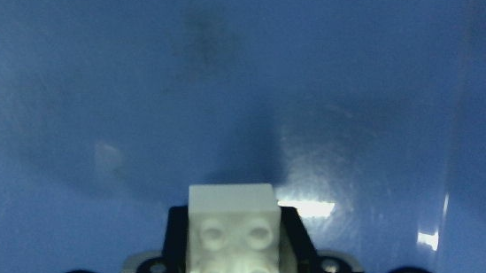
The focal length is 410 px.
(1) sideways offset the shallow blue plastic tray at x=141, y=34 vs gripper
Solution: Left: 3.7 cm.
